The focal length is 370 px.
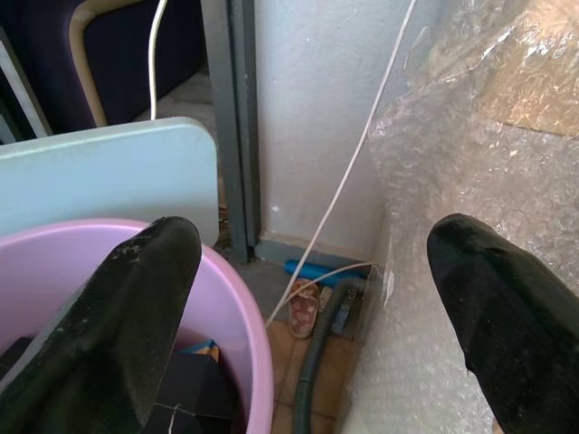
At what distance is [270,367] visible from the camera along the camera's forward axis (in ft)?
0.85

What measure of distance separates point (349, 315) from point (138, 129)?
2.257 ft

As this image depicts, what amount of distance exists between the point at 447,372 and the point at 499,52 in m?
0.18

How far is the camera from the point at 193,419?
330mm

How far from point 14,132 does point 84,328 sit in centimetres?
124.6

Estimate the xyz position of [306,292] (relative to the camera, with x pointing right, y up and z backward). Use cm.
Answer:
(3.4, -19.1, -93.8)

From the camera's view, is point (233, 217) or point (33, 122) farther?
point (33, 122)

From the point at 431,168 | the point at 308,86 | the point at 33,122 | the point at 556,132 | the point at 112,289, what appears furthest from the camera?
the point at 33,122

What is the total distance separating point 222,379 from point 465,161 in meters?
0.31

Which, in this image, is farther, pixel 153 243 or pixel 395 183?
pixel 395 183

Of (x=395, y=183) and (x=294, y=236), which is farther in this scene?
(x=294, y=236)

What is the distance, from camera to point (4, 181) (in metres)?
0.35

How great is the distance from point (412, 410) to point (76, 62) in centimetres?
139.8

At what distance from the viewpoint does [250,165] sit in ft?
2.85

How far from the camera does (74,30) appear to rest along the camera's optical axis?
1.16m

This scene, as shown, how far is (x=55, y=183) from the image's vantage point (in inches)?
14.79

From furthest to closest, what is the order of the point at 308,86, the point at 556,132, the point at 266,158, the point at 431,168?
the point at 266,158, the point at 308,86, the point at 431,168, the point at 556,132

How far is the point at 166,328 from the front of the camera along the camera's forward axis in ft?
0.26

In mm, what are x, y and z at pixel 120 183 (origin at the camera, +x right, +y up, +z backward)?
(-190, 37, -406)

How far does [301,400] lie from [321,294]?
25.0 cm

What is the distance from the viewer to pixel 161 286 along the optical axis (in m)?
0.08

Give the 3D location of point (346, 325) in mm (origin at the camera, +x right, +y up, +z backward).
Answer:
(131, -266, -904)

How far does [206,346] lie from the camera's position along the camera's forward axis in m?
0.39
